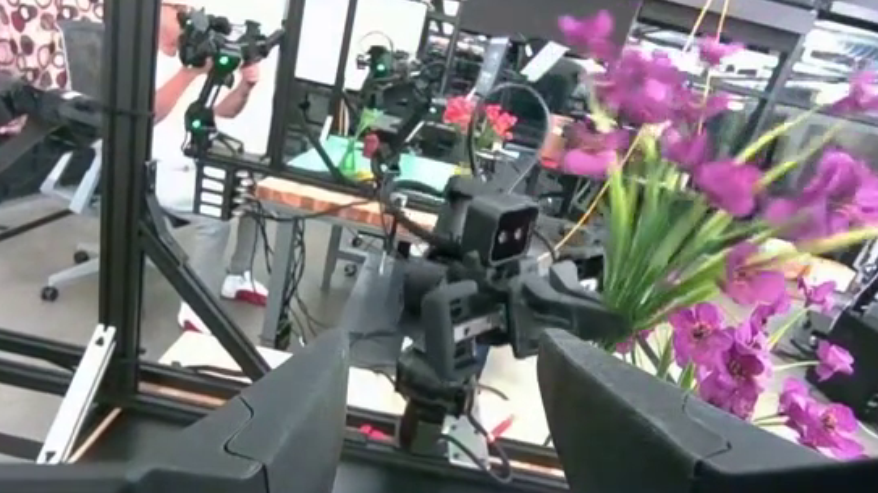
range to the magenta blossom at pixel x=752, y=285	0.27m
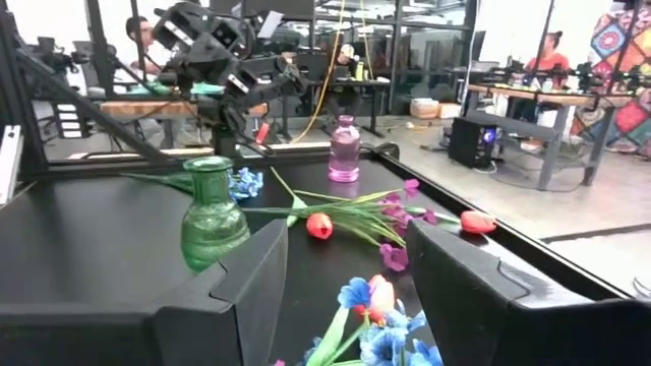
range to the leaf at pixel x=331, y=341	0.26m
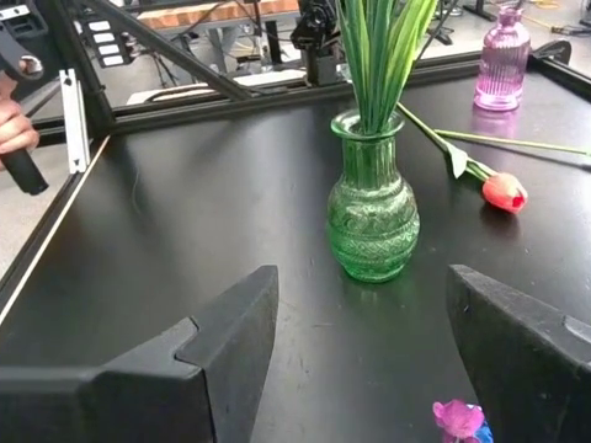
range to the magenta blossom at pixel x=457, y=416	0.20m
